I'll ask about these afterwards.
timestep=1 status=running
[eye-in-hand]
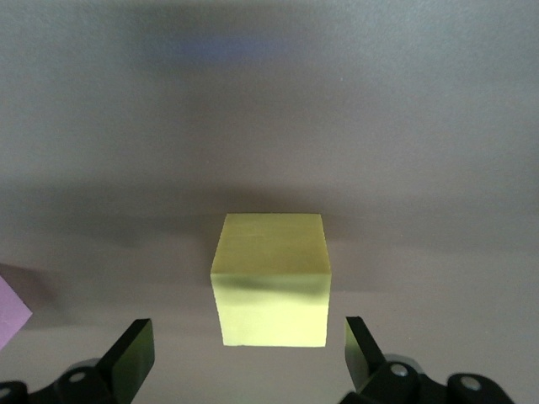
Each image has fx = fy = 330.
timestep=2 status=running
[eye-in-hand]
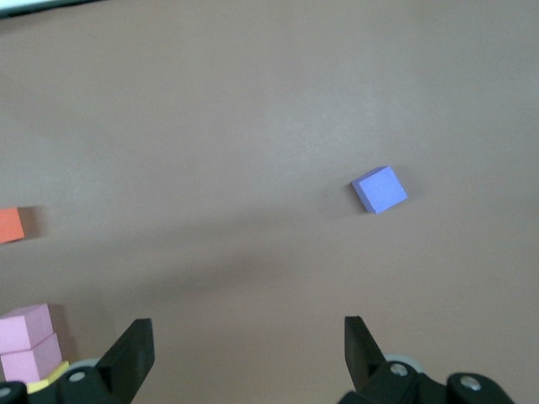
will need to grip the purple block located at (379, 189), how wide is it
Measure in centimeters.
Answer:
7.0
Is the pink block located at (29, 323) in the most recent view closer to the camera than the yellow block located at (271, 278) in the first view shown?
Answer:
no
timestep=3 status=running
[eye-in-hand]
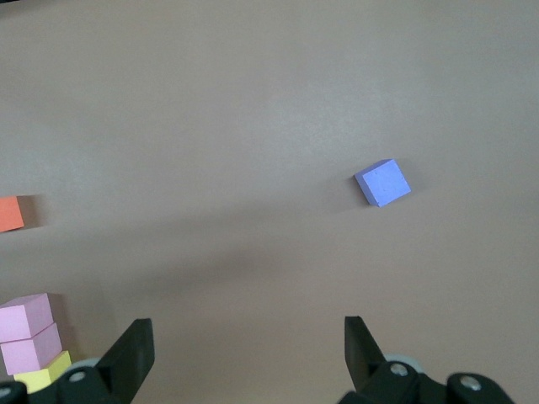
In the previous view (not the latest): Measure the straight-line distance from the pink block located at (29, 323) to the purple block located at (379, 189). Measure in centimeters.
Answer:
65.0
